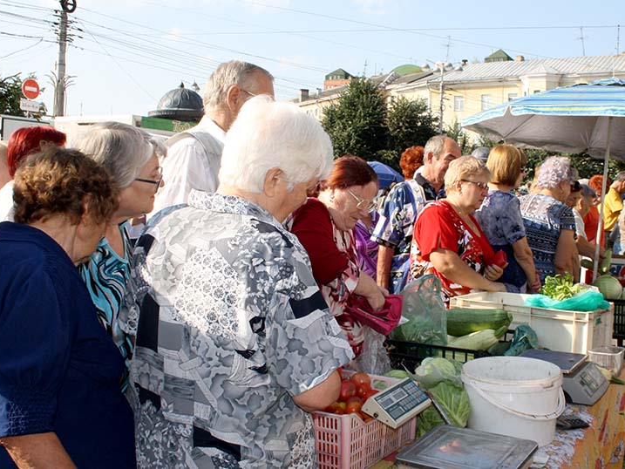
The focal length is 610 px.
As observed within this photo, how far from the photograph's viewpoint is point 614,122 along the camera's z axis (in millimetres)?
5765

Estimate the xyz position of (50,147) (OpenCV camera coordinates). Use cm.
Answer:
(-71, -24, 165)

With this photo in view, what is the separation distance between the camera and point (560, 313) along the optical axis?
3015 mm

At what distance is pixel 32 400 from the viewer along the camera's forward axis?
1.39 meters

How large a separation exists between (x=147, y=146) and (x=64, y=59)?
16.0m

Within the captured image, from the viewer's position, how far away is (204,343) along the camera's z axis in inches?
57.0

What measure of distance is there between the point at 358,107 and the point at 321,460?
29.1 meters

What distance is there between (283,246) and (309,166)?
0.24m

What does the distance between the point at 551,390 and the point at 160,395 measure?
4.32 feet

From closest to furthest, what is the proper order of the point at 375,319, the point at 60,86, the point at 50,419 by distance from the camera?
the point at 50,419 → the point at 375,319 → the point at 60,86

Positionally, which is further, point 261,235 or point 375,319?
point 375,319

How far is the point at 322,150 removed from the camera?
1.56 m

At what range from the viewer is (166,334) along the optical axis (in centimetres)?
151

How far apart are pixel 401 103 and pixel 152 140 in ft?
94.0

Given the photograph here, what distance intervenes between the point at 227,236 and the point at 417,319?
147 centimetres

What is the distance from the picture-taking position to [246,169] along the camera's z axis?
152 centimetres

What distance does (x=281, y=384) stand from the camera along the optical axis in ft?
4.63

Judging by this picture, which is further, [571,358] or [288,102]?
[571,358]

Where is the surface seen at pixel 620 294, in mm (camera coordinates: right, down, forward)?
(2174, 422, 4245)

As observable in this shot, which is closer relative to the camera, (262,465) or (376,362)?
(262,465)

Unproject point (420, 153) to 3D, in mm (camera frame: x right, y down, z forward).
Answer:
(959, -715, 5353)

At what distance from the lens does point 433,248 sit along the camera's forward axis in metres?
3.38

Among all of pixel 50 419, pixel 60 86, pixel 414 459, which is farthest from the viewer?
pixel 60 86
